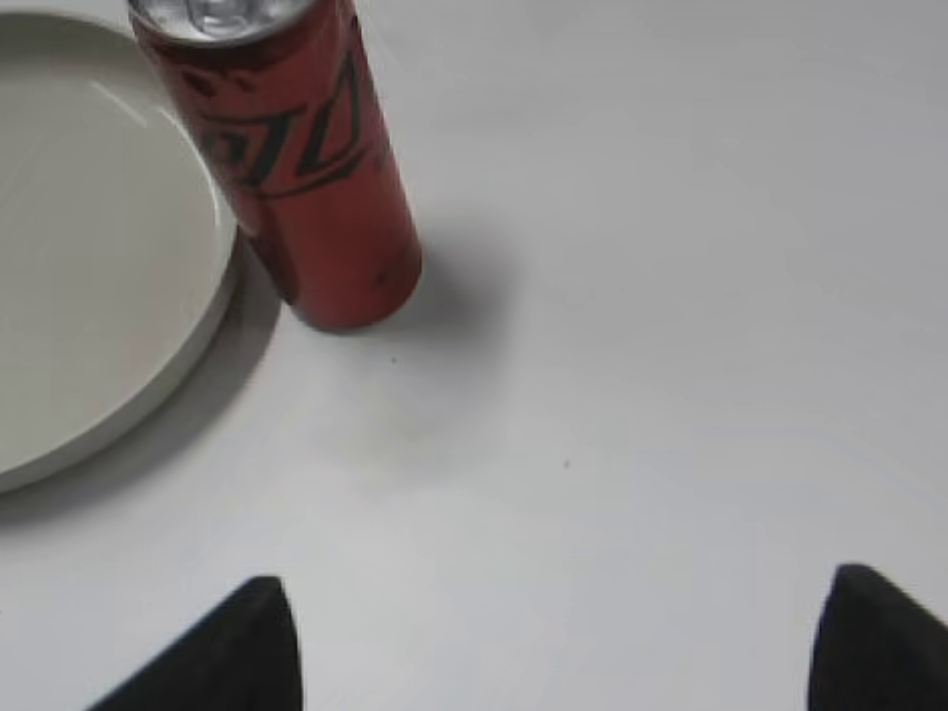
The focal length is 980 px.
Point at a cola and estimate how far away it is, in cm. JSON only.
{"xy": [292, 159], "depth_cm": 29.2}
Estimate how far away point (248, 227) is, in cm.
33.1
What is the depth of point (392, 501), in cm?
34.4
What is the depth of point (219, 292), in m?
0.356
